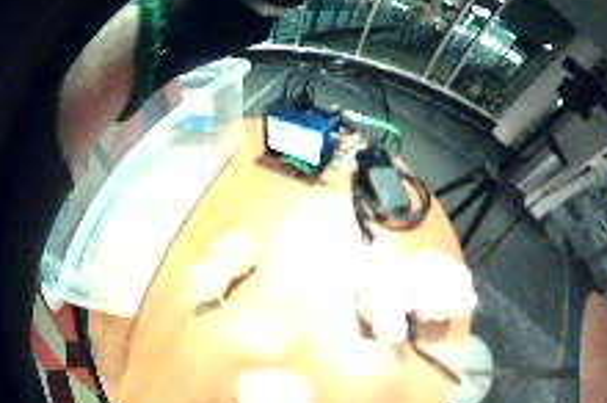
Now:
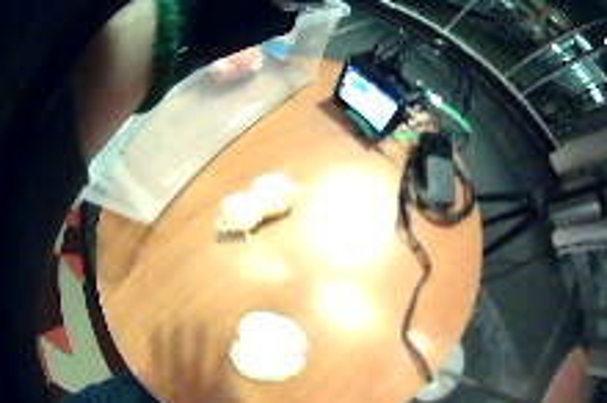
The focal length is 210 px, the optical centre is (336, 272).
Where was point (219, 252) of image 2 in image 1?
[200, 325]
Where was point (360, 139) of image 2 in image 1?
[301, 178]
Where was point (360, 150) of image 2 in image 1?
[304, 188]
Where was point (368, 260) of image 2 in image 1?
[346, 288]
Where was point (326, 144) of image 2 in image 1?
[272, 193]
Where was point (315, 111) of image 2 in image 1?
[253, 167]
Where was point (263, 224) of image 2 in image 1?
[233, 286]
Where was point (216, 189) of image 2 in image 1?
[182, 266]
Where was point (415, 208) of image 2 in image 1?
[374, 222]
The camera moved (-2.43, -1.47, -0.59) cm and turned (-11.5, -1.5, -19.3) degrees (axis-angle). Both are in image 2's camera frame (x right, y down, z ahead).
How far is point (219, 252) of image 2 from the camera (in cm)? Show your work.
In image 1: (200, 325)
Lens distortion: too large to triangulate
Depth by eye ≈ 27.6 cm
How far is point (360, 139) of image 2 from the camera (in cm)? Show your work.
In image 1: (301, 178)
Lens distortion: too large to triangulate
Depth by eye ≈ 34.1 cm
